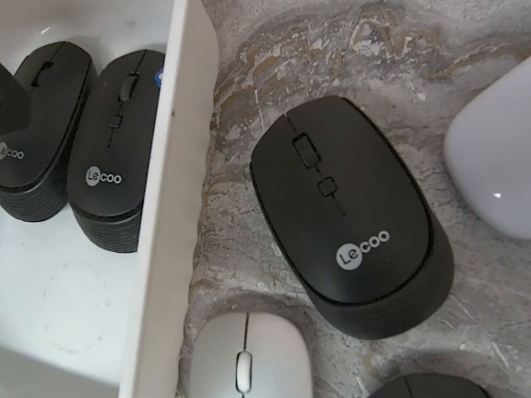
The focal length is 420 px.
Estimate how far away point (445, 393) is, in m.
0.156
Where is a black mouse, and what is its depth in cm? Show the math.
Pixel: (361, 238)
Opposite edges: (285, 114), (416, 324)
Apparent span = sqrt((416 - 285)^2 + (324 - 114)^2) = 248 px
Physical span ≈ 9.8 cm
Distance from the camera = focal length * physical span / apparent span = 420 * 9.8 / 248 = 16.6 cm
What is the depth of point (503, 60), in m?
0.176
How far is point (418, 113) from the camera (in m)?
0.187
